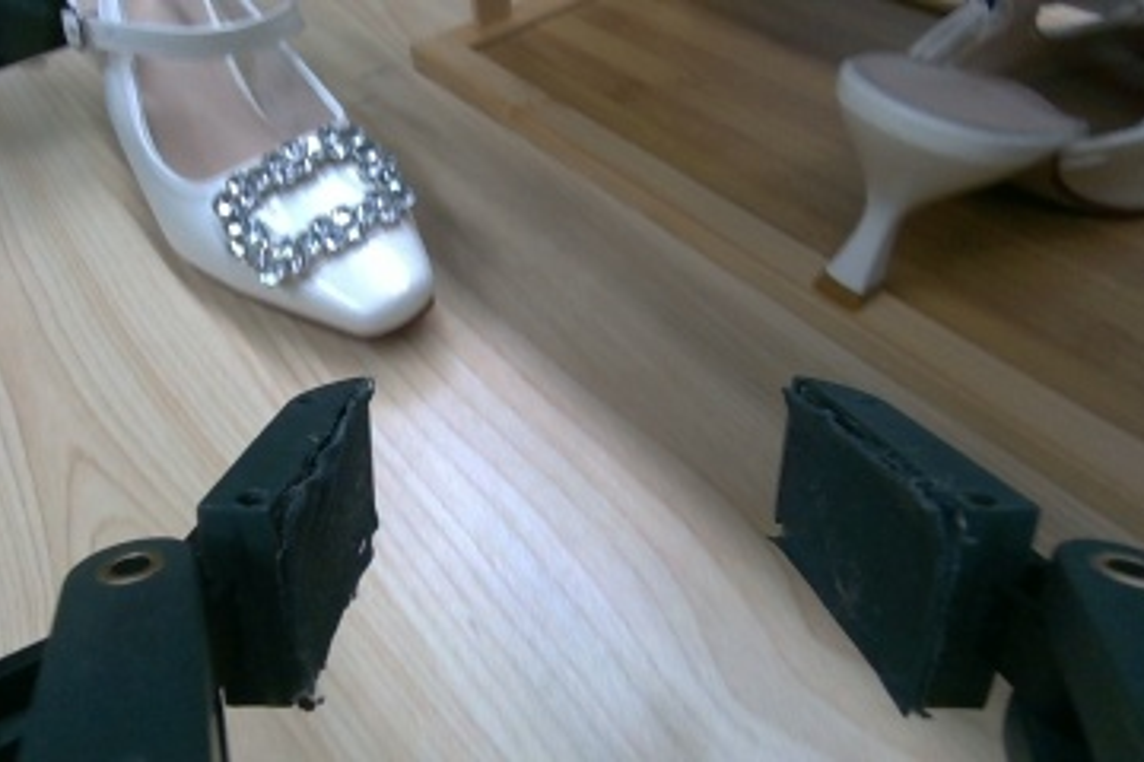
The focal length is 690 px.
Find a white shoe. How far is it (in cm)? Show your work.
Pixel: (281, 198)
Endpoints: (152, 213), (341, 108)
Size in the image = √((341 − 152)² + (213 − 108)²) = 216 px
True size ≈ 7.4 cm
Distance = focal length × true size / size in the image = 690 × 7.4 / 216 = 23.6 cm
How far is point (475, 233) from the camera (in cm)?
26.1
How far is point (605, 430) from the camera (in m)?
0.202
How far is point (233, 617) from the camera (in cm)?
6.8
